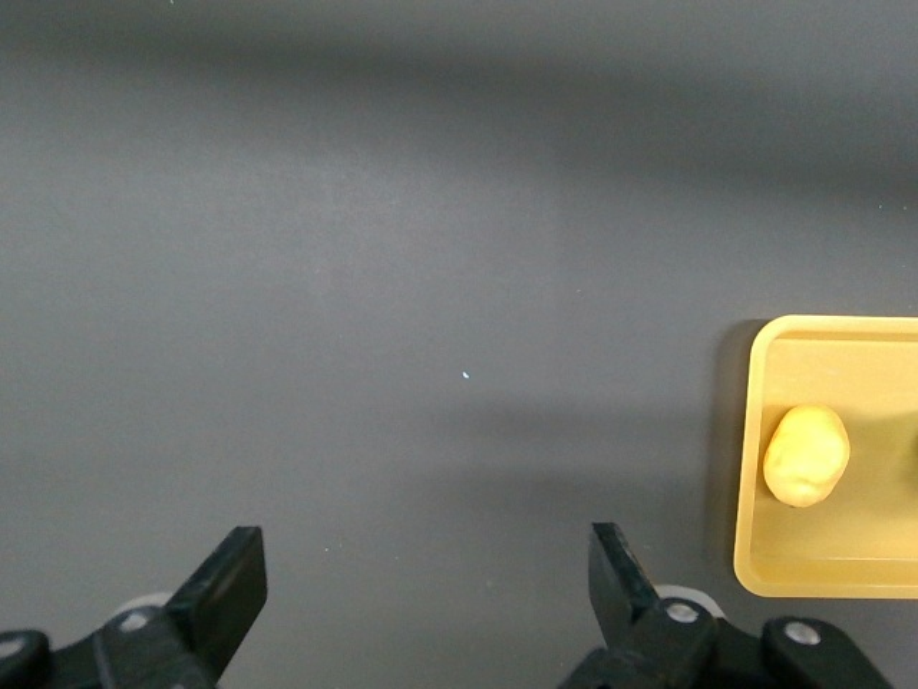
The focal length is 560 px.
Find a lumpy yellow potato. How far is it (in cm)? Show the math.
Location: (808, 452)
Edges: (784, 501), (830, 410)
Apparent size = √((830 - 784)² + (501 - 410)²) = 102 px
True size ≈ 9.3 cm
Distance = focal length × true size / apparent size = 560 × 9.3 / 102 = 51.1 cm
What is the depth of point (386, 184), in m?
0.495
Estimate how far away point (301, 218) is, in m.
0.496
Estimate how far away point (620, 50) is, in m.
0.489
